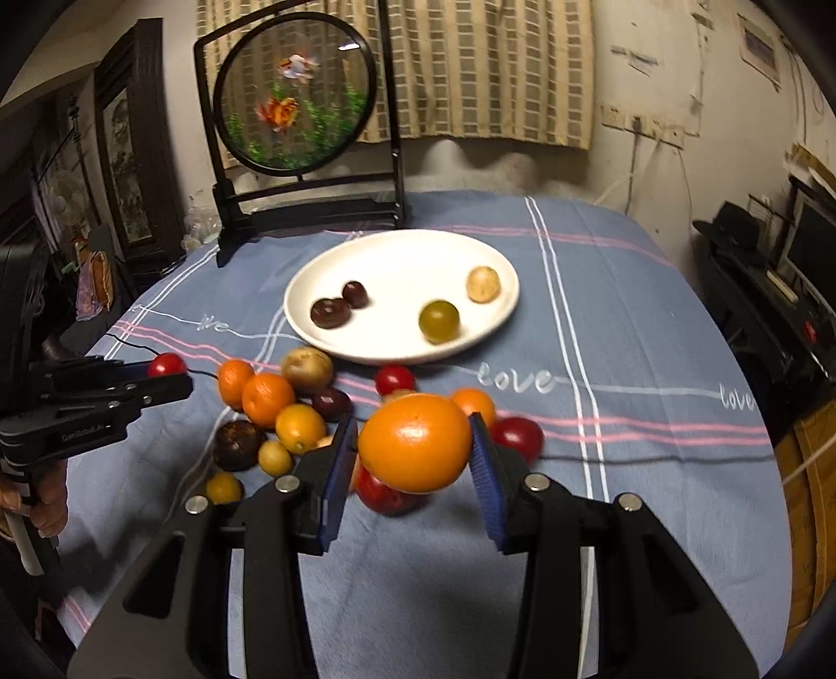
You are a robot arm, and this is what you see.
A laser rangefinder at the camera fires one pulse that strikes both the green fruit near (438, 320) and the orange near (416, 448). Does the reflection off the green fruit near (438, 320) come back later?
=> yes
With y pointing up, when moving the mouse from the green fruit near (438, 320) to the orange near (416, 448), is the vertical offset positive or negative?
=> negative
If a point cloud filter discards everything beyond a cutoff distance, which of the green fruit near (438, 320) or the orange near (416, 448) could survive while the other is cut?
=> the orange
